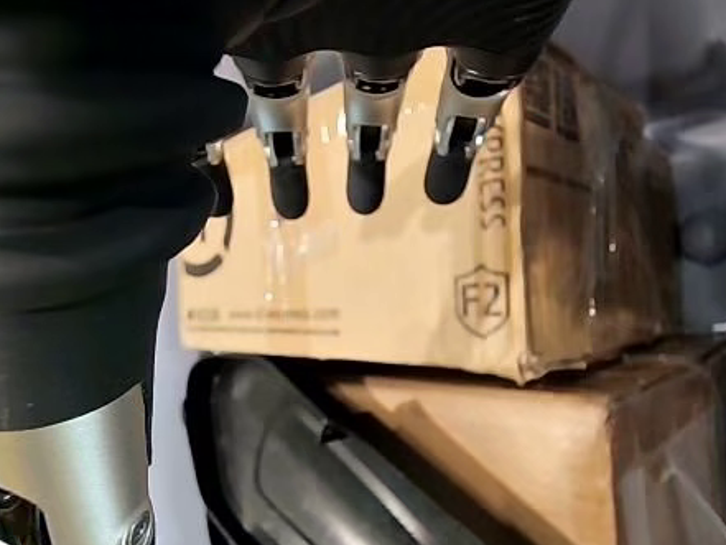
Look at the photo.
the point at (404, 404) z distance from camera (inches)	11.0
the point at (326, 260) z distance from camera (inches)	11.7
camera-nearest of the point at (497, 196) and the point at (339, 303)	point at (497, 196)
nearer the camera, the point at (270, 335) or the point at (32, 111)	point at (32, 111)
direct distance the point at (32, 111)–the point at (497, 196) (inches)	8.5
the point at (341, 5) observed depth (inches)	3.3
